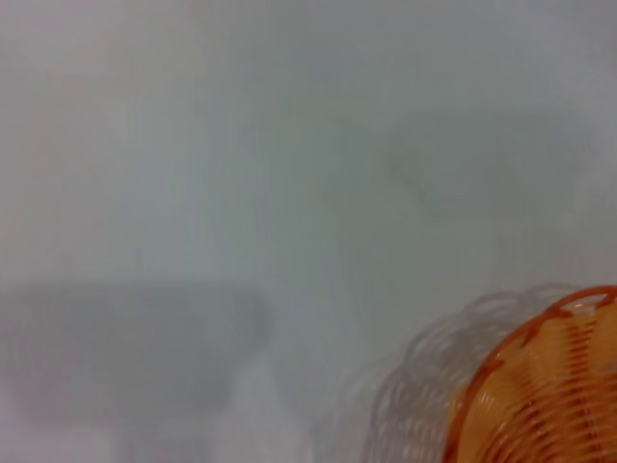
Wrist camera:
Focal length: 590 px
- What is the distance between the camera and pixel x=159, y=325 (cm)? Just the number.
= 22.7
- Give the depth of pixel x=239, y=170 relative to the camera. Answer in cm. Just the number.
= 25.9
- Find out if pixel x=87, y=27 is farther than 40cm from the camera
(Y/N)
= N
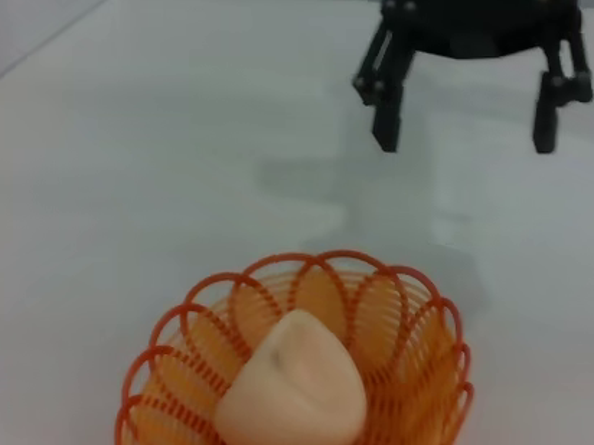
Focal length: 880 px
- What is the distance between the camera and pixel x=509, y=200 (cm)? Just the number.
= 56.2
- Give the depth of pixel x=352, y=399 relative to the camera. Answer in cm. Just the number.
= 35.6
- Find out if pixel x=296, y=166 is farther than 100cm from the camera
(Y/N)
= N
